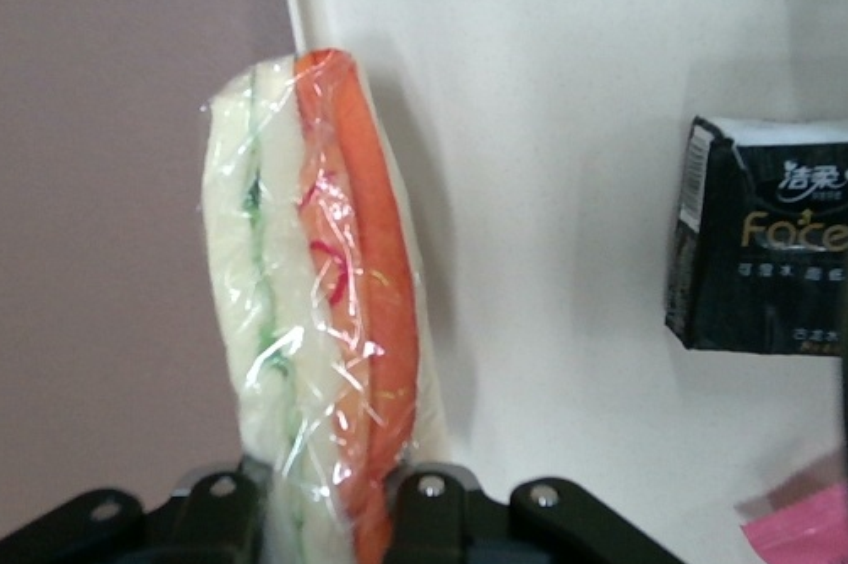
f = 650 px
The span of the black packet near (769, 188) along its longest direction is 7.2 cm.
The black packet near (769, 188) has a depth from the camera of 19.2 cm.
